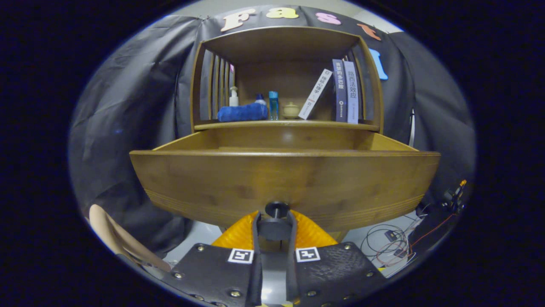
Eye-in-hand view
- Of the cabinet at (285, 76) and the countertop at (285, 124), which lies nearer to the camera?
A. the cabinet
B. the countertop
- B.
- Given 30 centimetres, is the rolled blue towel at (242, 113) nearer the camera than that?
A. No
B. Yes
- A.
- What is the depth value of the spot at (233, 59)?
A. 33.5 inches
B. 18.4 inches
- B.
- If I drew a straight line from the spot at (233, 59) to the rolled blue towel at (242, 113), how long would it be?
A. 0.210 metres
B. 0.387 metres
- B.
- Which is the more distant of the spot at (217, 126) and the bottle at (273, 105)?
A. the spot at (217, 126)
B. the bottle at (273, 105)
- B.
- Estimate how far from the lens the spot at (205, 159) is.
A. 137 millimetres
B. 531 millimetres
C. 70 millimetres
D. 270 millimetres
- A.
